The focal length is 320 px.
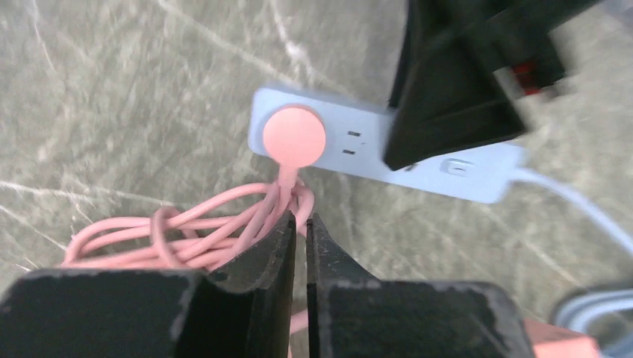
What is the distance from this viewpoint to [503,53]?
0.135m

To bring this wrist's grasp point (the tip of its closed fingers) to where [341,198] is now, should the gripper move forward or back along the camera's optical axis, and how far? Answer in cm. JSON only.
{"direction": "forward", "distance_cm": 9.7}

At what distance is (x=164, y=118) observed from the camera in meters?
0.252

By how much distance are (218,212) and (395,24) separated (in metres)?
0.222

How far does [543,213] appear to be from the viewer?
0.253 metres

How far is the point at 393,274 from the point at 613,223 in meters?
0.185

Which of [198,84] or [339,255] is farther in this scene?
[198,84]

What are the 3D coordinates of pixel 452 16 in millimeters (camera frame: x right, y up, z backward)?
(55, 66, -128)

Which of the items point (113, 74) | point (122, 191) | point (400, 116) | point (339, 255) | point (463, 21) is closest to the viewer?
point (339, 255)

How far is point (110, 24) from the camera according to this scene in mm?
269

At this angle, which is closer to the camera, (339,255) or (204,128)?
(339,255)

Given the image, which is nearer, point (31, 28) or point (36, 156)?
point (36, 156)

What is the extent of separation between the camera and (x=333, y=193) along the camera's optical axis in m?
0.246

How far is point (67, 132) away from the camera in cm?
24.5

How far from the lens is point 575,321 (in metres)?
0.234

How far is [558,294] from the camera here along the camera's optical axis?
0.782 ft

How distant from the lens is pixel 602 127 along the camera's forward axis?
274 millimetres

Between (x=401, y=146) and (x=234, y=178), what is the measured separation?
0.417 ft

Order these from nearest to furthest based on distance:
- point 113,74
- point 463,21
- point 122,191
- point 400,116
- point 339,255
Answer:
point 339,255
point 463,21
point 400,116
point 122,191
point 113,74

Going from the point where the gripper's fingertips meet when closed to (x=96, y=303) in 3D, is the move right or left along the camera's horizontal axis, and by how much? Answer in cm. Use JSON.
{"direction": "left", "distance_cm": 1.6}

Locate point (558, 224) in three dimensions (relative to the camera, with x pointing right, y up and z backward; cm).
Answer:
(19.2, -3.4, -25.1)

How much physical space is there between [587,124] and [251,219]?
0.959 ft

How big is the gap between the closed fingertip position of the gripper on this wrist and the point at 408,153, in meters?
0.078

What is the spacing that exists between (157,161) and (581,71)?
0.371 meters

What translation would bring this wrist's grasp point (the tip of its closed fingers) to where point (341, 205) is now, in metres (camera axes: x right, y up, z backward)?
(0.026, -0.001, -0.095)

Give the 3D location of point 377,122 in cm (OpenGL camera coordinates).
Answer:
(3.8, 3.6, -19.9)

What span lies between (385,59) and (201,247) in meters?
0.212
